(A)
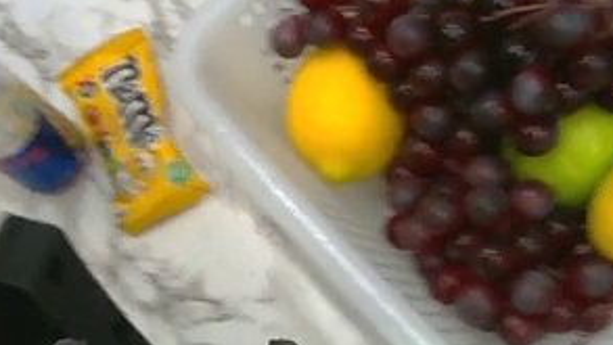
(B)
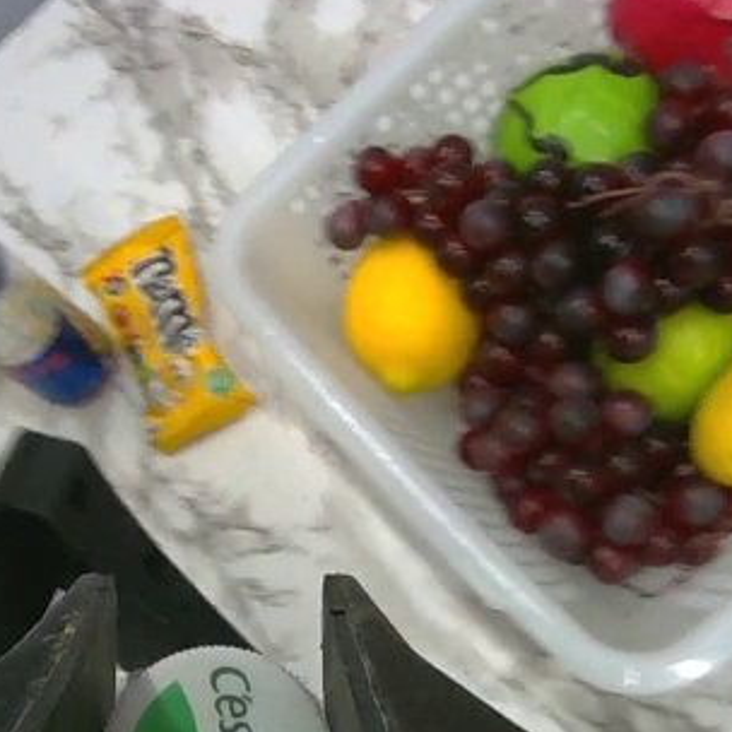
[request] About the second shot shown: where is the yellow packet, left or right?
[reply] left
